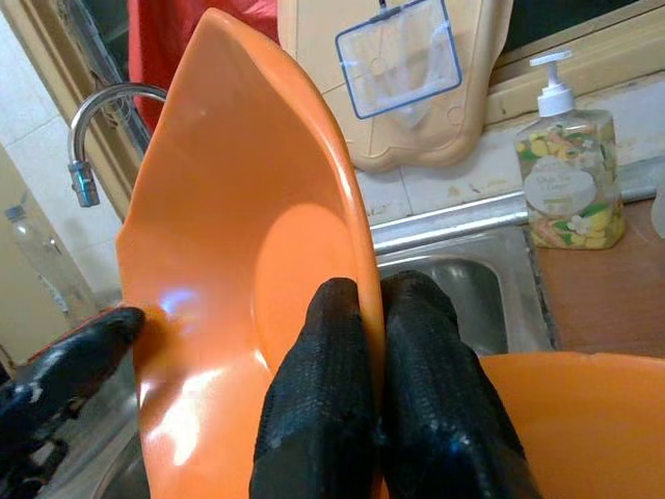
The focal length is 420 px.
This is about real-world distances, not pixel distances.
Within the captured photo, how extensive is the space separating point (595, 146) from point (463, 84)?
0.573 ft

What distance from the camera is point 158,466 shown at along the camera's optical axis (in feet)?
0.665

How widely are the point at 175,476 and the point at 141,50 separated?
579mm

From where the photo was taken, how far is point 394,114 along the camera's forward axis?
508 millimetres

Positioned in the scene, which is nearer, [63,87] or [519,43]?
[519,43]

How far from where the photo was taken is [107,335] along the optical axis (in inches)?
8.27

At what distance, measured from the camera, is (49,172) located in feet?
2.608

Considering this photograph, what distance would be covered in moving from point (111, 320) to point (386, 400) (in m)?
0.200

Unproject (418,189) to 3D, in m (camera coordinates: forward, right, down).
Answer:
(0.564, 0.117, -0.076)

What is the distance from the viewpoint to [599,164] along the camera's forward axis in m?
0.361

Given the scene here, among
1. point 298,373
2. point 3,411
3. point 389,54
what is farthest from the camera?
point 389,54

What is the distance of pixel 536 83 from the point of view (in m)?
0.472

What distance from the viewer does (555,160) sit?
0.376 m

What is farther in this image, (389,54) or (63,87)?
(63,87)

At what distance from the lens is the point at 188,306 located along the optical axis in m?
0.236

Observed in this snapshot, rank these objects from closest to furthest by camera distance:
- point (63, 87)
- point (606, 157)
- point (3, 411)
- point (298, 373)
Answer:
point (298, 373)
point (3, 411)
point (606, 157)
point (63, 87)

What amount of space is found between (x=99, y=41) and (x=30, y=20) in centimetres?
9.6

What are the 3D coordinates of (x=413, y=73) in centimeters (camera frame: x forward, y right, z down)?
(46.9, 9.2, -19.5)

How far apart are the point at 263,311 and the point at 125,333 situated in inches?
2.92

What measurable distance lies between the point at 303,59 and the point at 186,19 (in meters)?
0.209

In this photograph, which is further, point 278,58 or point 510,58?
point 510,58

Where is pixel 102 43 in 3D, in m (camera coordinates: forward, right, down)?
(0.707, -0.392, -0.346)

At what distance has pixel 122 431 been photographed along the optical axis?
16.04 inches
